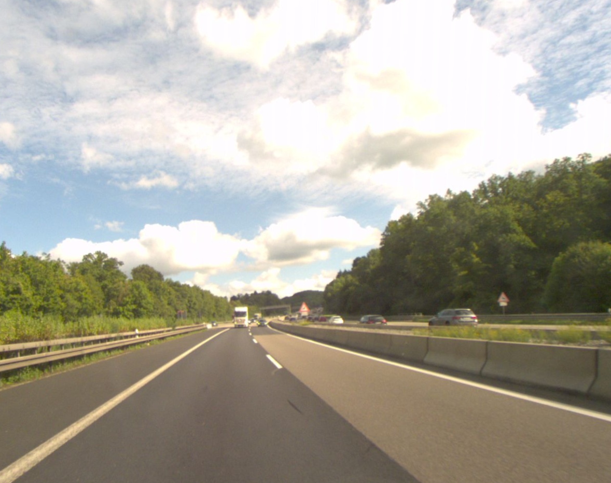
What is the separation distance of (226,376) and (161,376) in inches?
82.2

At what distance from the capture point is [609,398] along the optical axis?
8.27 meters

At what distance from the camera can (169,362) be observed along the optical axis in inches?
715

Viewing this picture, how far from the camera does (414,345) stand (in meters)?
16.6

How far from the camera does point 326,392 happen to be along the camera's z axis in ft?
33.9

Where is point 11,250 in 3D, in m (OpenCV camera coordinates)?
(-39.22, 0.93, 58.11)

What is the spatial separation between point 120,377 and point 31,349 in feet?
10.9

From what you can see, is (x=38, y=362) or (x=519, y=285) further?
(x=519, y=285)

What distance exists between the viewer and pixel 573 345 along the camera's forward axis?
11.6 metres

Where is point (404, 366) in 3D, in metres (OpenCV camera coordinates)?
(3.19, 4.24, 16.10)

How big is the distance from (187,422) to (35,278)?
60251 mm

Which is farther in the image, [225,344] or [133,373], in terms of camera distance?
[225,344]

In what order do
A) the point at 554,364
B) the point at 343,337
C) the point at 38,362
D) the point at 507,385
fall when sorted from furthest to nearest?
the point at 343,337 → the point at 38,362 → the point at 507,385 → the point at 554,364

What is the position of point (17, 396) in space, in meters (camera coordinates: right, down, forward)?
(-7.01, 3.70, 10.07)

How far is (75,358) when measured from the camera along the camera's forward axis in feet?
61.1

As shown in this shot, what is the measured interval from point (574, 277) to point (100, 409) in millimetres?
55870

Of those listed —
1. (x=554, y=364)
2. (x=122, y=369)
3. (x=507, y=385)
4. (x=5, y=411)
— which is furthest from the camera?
(x=122, y=369)

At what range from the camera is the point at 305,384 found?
11.8 metres

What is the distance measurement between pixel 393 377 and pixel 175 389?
579 cm

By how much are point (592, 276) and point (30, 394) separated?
54.1 m

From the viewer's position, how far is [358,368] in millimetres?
15152

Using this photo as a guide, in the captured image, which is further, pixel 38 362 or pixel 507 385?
pixel 38 362

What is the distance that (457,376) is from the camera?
1292 centimetres
